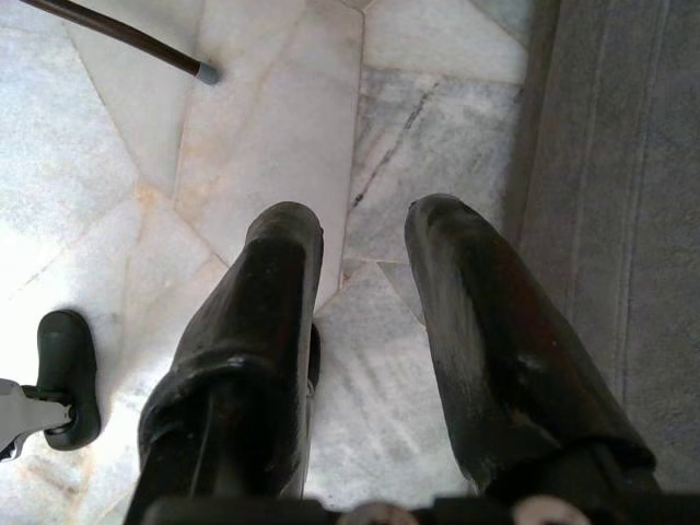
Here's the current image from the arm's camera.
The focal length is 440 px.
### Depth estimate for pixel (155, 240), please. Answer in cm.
65.6

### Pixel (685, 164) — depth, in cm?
28.2

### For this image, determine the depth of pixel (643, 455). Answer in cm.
7.8

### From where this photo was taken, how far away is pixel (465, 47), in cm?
69.1

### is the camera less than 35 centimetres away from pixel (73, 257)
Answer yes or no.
No.

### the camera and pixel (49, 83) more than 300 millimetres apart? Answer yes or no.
Yes.

